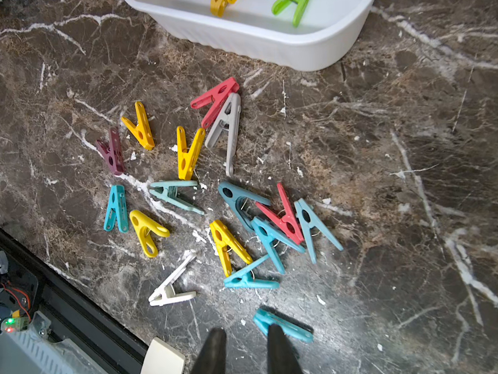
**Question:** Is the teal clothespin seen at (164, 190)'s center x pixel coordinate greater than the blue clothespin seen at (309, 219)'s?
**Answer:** No

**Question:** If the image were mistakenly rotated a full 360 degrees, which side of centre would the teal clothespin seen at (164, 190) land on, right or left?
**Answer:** Left

